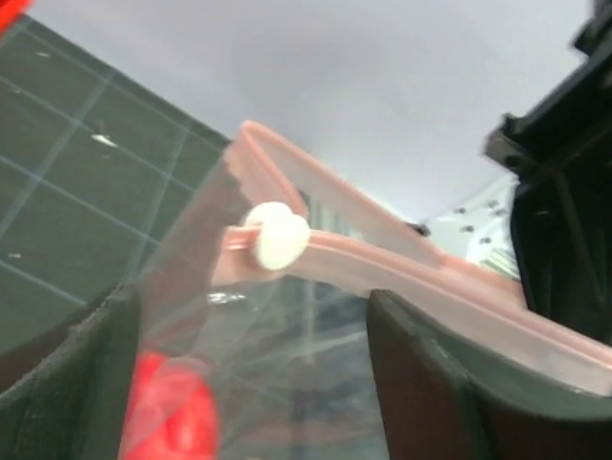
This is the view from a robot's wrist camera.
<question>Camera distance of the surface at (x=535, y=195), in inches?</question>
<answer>8 inches</answer>
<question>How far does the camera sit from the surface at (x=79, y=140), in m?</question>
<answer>0.55 metres</answer>
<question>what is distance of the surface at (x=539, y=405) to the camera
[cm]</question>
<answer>7 centimetres</answer>
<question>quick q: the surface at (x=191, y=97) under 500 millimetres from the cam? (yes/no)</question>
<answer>No</answer>
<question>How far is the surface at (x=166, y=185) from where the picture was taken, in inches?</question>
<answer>23 inches</answer>
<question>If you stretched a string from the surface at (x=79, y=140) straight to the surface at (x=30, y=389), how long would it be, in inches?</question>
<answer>21 inches</answer>
